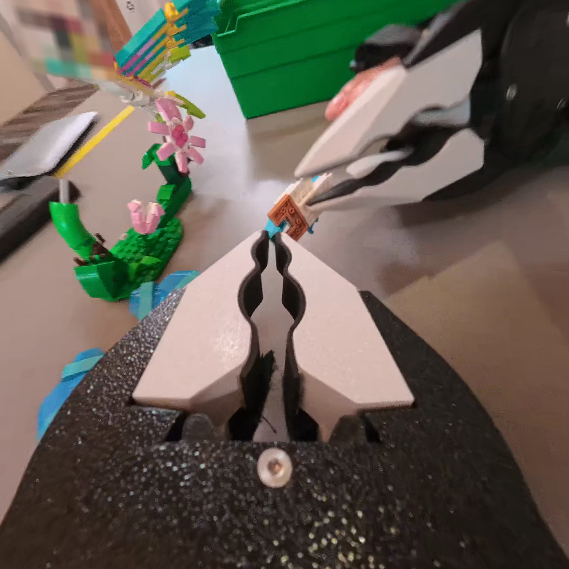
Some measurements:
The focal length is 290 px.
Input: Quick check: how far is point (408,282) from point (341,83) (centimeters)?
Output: Best guess: 28.0 cm.
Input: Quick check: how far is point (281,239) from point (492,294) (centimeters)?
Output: Best guess: 13.1 cm.
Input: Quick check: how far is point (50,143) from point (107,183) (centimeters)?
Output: Best guess: 18.9 cm.
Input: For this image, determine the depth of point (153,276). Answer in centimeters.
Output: About 22.9 cm from the camera.
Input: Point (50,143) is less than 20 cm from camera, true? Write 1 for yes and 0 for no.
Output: 0
